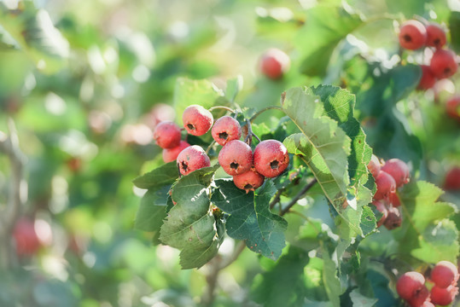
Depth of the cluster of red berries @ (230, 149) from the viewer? ~33.9 cm
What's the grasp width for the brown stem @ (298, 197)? ~0.3 cm
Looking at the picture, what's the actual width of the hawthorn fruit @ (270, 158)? ~1.8 cm
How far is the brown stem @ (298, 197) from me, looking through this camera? ~39.5 cm
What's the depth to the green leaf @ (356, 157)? ~34.3 cm
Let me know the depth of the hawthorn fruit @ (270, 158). ~33.9 cm
